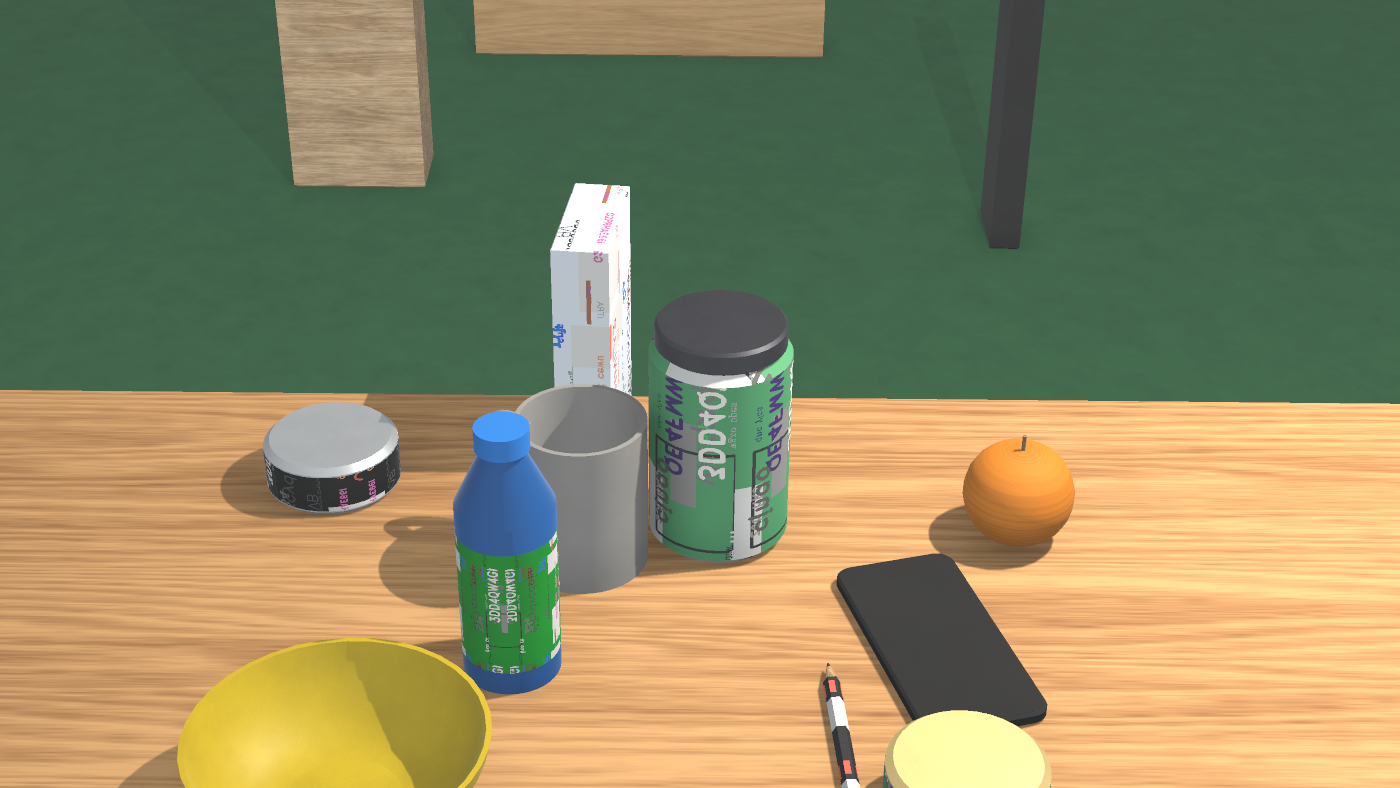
Give the depth of the jar at 719,425 relative to the camera. No need to be exact. Reply in plain English.
Answer: The distance between the lens and the jar at 719,425 is 1.2 meters.
Which one's nearer, pixel 634,31 or the mug at 593,481? Reply in plain English.
Answer: In the comparison between pixel 634,31 and the mug at 593,481, the closer to the camera is the mug at 593,481.
Which one is closer to the lens, pixel 612,575 or pixel 69,313, in this image? Reply in plain English.
Answer: In the depth comparison of pixel 612,575 and pixel 69,313, the closer one is pixel 612,575.
What's the range from the camera to pixel 60,550? No need to be exact. Reply in plain English.
Answer: The camera is separated from pixel 60,550 by 1.2 meters.
From this vantage point, how far off is pixel 557,261? No need to be exact. Reply in plain English.
Answer: The distance from the camera to pixel 557,261 is 1.2 meters.
For this image, determine the depth of the phone at 938,640. No need to be exact. Reply in plain English.
Answer: From the viewpoint of this photo, the phone at 938,640 is 1.2 meters away.
Measure the straight-line distance from the jar at 719,425 to pixel 634,31. No need to be exact. Reply in plain English.
Answer: In the real scene, the jar at 719,425 and pixel 634,31 are separated by 3.2 meters, point to point.
